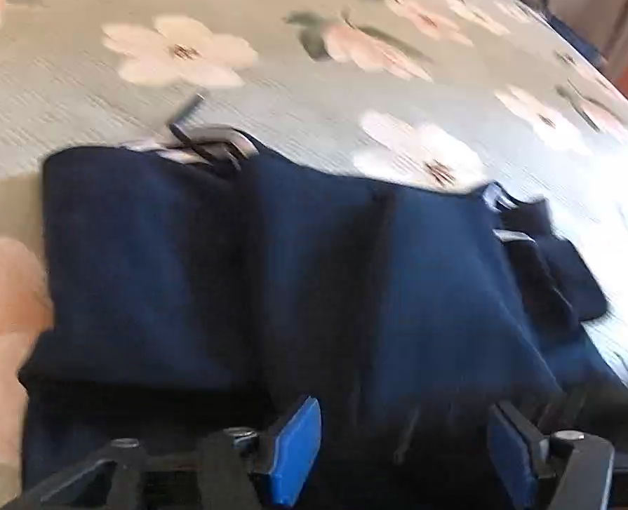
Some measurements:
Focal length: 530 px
Question: What's the z-distance of the point at x=344, y=95 from the camera? (Unit: cm) Digits only.
Answer: 63.8

Question: Could you work out the distance between the floral bed cover at x=59, y=67 and the navy blue garment at x=284, y=278? (Unit: cm) Digits only.
Answer: 36.6

Question: I'm trying to figure out if the floral bed cover at x=59, y=67 or the point at x=230, y=259 is closer to the camera. Which?
Answer: point at x=230, y=259

Question: Q: distance between the point at x=269, y=101 and the point at x=230, y=259? (Unit: cm) Digits only.
Answer: 27.4

Question: If you measured straight from the point at x=283, y=36 to the point at x=312, y=275 with a ruler, what would you get? (Unit: cm) Digits only.
Answer: 48.5

Question: What's the camera depth reading for the navy blue garment at x=284, y=278? (Unit: cm) Digits only.
Answer: 34.2

Question: Depth to the point at x=269, y=101, please. (Unit: cm) Digits only.
Answer: 56.5

